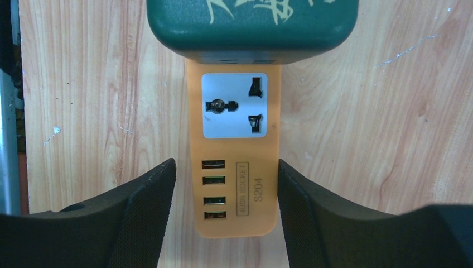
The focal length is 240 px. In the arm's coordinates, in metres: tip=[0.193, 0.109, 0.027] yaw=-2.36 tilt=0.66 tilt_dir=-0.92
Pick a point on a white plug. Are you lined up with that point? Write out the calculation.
White plug: pixel (233, 91)
Where the gripper would land, going straight down: (224, 164)
Error right in the picture ≈ 0.003 m
Error up in the picture ≈ 0.046 m
Picture right, in the arm's axes = (cos(yaw), sin(yaw)) = (cos(-2.36), sin(-2.36)) = (-0.710, -0.704)
Picture up, in the arm's axes = (-sin(yaw), cos(yaw)) = (0.704, -0.710)
Move = error right × picture right + error up × picture up = 0.003 × (-0.710, -0.704) + 0.046 × (0.704, -0.710) = (0.030, -0.035) m
Target = tip + move = (0.193, 0.109) + (0.030, -0.035) = (0.223, 0.074) m
Distance to move = √(0.030² + (-0.035)²) = 0.046 m
Lined up (within 0.02 m)? 0.046 ≥ 0.02, so no
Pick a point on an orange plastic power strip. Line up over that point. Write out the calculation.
Orange plastic power strip: pixel (239, 185)
Where the gripper would land, going straight down: (224, 164)
Error right in the picture ≈ 0.006 m
Error up in the picture ≈ -0.005 m
Picture right, in the arm's axes = (cos(yaw), sin(yaw)) = (cos(-2.36), sin(-2.36)) = (-0.710, -0.704)
Picture up, in the arm's axes = (-sin(yaw), cos(yaw)) = (0.704, -0.710)
Move = error right × picture right + error up × picture up = 0.006 × (-0.710, -0.704) + (-0.005) × (0.704, -0.710) = (-0.008, -0.001) m
Target = tip + move = (0.193, 0.109) + (-0.008, -0.001) = (0.185, 0.108) m
Distance to move = √((-0.008)² + (-0.001)²) = 0.008 m
Already lined up (within 0.02 m)? 0.008 < 0.02, so yes
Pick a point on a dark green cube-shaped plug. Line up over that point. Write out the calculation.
Dark green cube-shaped plug: pixel (230, 32)
Where the gripper would land, going straight down: (224, 164)
Error right in the picture ≈ -0.003 m
Error up in the picture ≈ 0.064 m
Picture right, in the arm's axes = (cos(yaw), sin(yaw)) = (cos(-2.36), sin(-2.36)) = (-0.710, -0.704)
Picture up, in the arm's axes = (-sin(yaw), cos(yaw)) = (0.704, -0.710)
Move = error right × picture right + error up × picture up = -0.003 × (-0.710, -0.704) + 0.064 × (0.704, -0.710) = (0.047, -0.043) m
Target = tip + move = (0.193, 0.109) + (0.047, -0.043) = (0.240, 0.066) m
Distance to move = √(0.047² + (-0.043)²) = 0.064 m
Already lined up (within 0.02 m)? 0.064 ≥ 0.02, so no
